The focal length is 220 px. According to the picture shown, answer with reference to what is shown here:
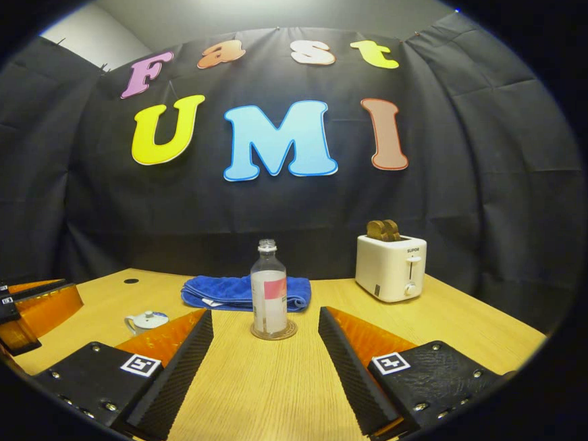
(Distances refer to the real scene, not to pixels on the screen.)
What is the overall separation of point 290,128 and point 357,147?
20.3 centimetres

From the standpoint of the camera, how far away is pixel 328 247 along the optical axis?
59.3 cm

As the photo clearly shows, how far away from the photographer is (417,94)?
56.1cm

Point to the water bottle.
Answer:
(268, 289)

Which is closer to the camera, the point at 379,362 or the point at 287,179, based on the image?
the point at 379,362

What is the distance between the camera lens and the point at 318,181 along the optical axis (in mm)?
578

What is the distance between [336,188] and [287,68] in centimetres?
52.7

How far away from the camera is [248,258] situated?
607 mm

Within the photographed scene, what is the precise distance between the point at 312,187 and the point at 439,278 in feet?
1.72

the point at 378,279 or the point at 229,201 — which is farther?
the point at 229,201

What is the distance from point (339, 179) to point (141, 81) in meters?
1.04

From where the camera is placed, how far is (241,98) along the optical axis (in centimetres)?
58.8

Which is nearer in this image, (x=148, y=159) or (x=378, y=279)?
(x=378, y=279)

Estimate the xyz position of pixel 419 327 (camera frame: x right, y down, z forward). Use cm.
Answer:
(23.0, 20.9, 28.9)

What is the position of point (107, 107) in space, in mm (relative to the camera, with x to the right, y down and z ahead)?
(-871, -638, 592)

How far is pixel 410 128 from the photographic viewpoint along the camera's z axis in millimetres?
566

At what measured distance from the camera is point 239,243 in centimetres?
60.3

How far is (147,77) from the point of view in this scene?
0.62 meters
